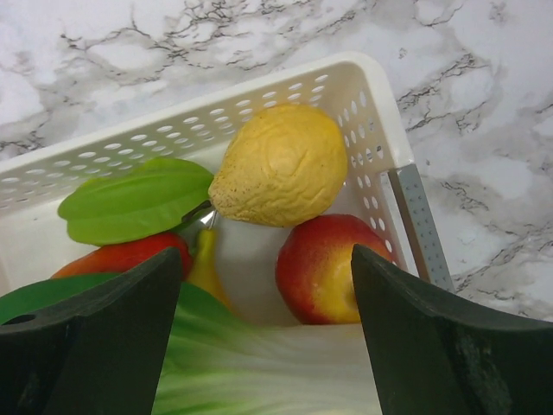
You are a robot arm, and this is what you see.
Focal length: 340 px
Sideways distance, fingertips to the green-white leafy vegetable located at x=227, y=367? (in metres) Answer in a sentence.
The off-center distance of the green-white leafy vegetable located at x=227, y=367 from the gripper centerline is 0.018 metres to the left.
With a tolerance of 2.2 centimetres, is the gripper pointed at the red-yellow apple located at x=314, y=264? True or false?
False
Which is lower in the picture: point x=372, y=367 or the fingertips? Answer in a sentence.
In the picture, point x=372, y=367 appears lower than the fingertips.
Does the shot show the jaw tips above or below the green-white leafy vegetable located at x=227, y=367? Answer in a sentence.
The jaw tips appear above the green-white leafy vegetable located at x=227, y=367 in the shot.
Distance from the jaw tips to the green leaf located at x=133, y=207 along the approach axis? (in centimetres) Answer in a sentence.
The axial distance from the jaws to the green leaf located at x=133, y=207 is 5.1 centimetres.
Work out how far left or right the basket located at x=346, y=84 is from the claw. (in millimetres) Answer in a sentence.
Lining my fingers up with the basket located at x=346, y=84 takes a sideways move of 45 millimetres to the right.
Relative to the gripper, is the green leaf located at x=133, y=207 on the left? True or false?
True
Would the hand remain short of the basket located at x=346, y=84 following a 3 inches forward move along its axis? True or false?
True
